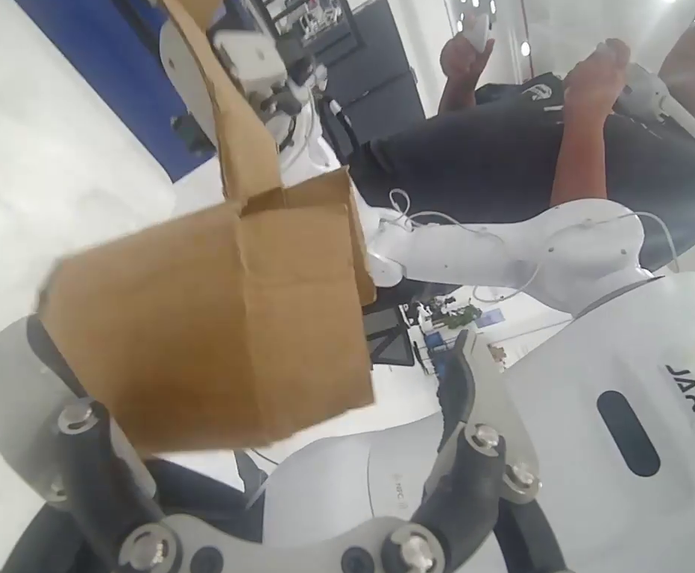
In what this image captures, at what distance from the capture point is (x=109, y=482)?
5.8cm

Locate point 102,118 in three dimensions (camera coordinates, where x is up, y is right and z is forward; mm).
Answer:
(246, -351, 475)

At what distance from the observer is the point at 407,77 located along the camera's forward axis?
14.980 ft

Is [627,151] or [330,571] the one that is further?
[627,151]

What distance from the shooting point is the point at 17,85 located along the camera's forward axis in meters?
0.355

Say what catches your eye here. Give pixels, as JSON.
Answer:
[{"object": "carton", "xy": [213, 328]}]

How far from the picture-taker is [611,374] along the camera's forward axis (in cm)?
33.0

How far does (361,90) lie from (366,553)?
5090 mm

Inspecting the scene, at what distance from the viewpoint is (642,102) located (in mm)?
815

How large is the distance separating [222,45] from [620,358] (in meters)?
0.376

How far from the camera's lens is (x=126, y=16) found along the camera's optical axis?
1.522 feet

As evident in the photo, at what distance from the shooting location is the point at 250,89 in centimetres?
15.7

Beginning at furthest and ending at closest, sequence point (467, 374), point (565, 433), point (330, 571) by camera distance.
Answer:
point (565, 433)
point (467, 374)
point (330, 571)

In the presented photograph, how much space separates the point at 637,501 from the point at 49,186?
2.035 feet

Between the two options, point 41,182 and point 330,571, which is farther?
point 41,182

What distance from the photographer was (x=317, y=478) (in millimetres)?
448

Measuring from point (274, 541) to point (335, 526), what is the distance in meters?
0.082

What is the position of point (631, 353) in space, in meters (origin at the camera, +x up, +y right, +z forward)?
(-0.057, 0.240, 0.327)
